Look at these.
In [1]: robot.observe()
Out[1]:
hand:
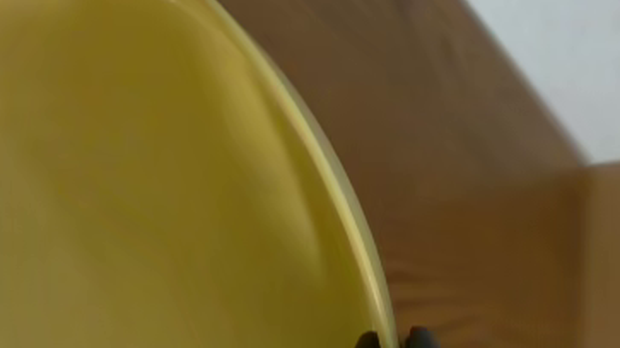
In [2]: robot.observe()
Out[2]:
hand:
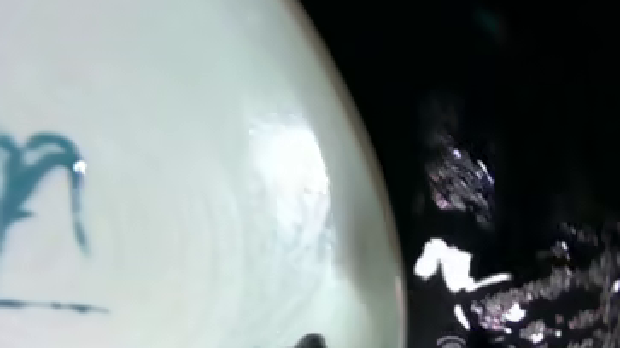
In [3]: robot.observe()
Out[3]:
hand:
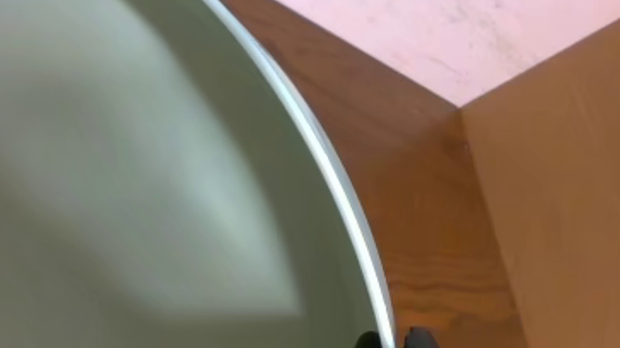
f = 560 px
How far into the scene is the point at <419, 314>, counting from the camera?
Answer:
About 0.545 metres
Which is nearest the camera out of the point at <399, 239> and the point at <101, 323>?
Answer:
The point at <101, 323>
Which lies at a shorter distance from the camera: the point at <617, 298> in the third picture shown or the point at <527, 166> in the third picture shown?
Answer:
The point at <617, 298> in the third picture shown
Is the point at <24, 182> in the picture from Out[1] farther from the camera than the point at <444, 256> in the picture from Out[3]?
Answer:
No
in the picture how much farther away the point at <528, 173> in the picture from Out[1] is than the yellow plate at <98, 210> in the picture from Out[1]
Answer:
About 0.498 metres
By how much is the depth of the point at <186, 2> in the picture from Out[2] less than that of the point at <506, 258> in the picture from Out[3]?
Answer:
0.625 metres
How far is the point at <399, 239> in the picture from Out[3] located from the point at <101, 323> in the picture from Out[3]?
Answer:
About 0.471 metres
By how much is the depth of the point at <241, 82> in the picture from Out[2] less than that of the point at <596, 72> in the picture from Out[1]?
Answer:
0.517 metres
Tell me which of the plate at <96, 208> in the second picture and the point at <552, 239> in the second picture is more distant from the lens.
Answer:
The plate at <96, 208> in the second picture
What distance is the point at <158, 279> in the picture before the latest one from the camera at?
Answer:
About 0.109 metres
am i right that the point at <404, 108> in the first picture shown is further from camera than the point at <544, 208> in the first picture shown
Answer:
No
